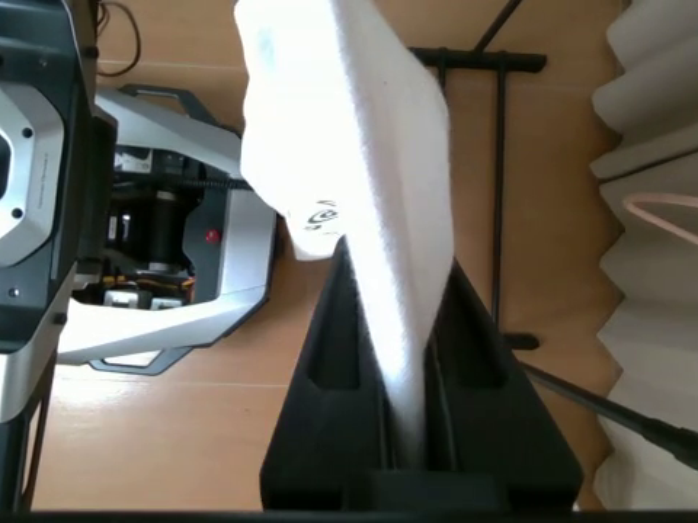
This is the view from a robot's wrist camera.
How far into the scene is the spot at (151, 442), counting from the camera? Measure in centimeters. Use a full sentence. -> Measured from the camera, the spot at (151, 442) is 119.9 cm away.
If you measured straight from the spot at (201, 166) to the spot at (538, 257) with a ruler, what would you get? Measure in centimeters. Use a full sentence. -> Measured in 3D, the distance from the spot at (201, 166) to the spot at (538, 257) is 85.8 cm.
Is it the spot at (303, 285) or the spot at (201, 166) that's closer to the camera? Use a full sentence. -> When the spot at (303, 285) and the spot at (201, 166) are compared by distance to the camera, the closer is the spot at (201, 166).
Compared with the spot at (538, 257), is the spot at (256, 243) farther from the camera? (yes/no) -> No
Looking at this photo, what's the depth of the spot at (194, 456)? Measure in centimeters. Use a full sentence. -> The range from the camera to the spot at (194, 456) is 121.0 cm.
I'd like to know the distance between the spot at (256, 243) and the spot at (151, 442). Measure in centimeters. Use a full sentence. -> The 3D distance between the spot at (256, 243) and the spot at (151, 442) comes to 62.2 cm.
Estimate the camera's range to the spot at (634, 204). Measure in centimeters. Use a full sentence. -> The camera is separated from the spot at (634, 204) by 111.7 cm.
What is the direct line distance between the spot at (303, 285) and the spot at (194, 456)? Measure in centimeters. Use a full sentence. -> The estimated distance from the spot at (194, 456) to the spot at (303, 285) is 53.0 cm.
